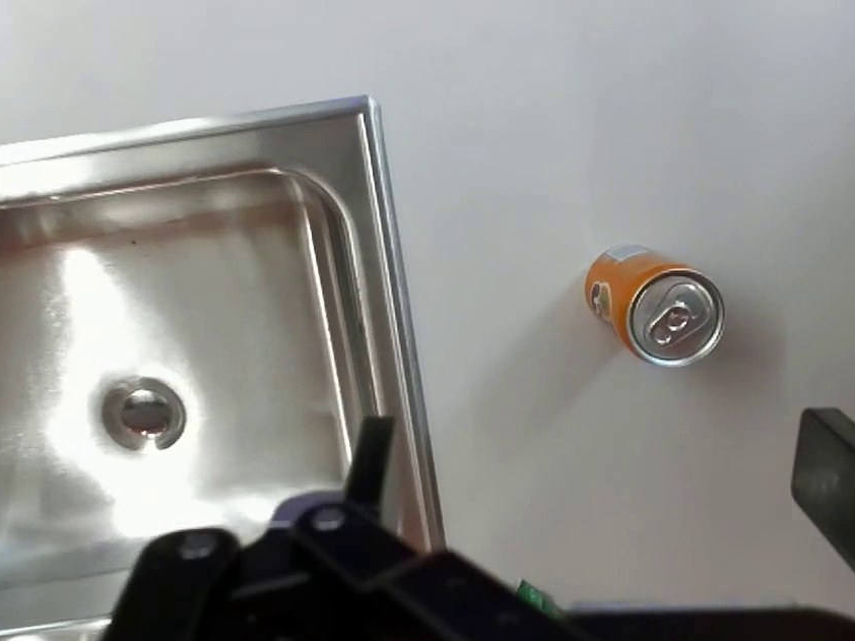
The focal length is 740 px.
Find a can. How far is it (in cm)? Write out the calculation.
Position in the image: (656, 301)
Edge pixels: (633, 352), (673, 261)
Size in pixels = √((673 − 633)² + (352 − 261)²) = 99 px
Actual size ≈ 5.2 cm
Depth = focal length × actual size / size in pixels = 740 × 5.2 / 99 = 38.9 cm
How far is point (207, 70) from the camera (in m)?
0.448
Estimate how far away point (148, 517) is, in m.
0.608
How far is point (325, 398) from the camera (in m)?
0.589
